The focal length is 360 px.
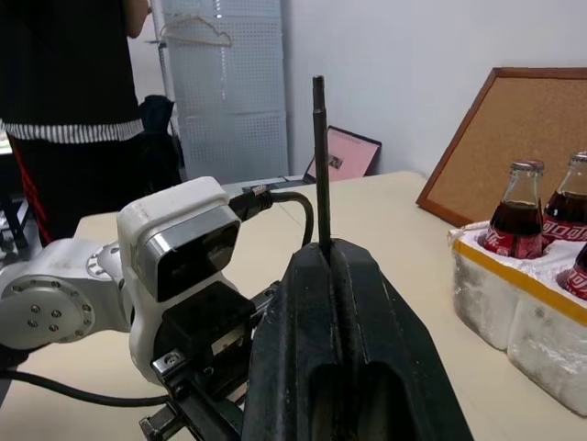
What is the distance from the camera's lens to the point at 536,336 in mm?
312

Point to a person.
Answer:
(73, 91)

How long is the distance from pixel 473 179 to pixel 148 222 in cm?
58.9

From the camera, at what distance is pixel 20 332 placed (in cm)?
21.8

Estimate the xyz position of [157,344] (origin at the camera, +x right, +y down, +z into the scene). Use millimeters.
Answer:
(-64, 60, 174)

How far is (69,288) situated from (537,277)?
34.8 centimetres

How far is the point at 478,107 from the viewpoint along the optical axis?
2.102ft

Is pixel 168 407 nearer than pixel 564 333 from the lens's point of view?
Yes

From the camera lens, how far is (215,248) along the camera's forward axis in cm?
15.9

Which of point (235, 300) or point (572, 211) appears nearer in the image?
point (235, 300)

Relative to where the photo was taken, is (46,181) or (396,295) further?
(46,181)

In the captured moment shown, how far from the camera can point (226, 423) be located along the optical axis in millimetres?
141

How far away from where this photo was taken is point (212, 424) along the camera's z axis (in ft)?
0.463

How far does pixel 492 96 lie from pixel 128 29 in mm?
895

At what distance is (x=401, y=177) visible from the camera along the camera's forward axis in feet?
2.744

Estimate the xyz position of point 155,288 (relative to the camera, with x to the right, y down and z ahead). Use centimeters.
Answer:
(-5.5, 2.8, 14.9)

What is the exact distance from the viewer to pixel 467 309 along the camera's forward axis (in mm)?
382

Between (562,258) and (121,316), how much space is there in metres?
0.365
